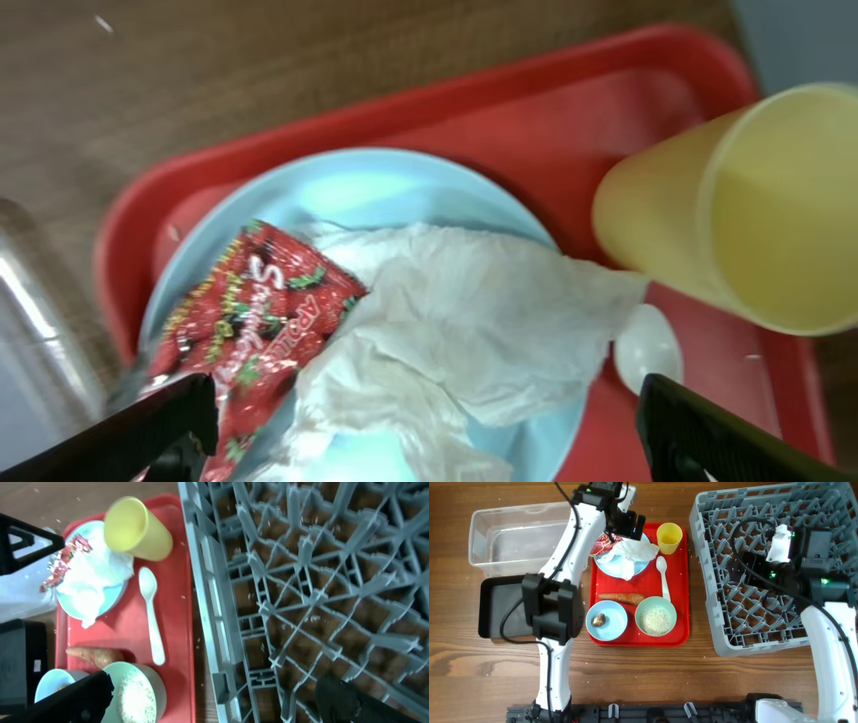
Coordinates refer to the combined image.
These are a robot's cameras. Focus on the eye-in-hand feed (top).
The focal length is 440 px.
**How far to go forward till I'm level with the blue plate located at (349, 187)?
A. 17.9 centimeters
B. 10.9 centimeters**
B

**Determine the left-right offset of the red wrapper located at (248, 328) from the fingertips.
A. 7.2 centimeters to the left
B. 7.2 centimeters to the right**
A

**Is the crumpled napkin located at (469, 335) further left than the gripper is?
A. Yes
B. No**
B

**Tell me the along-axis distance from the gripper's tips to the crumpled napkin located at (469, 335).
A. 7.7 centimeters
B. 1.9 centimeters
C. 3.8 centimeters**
A

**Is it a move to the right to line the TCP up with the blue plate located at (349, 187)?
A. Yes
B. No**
B

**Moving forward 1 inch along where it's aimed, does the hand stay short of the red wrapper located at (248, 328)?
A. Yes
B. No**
A

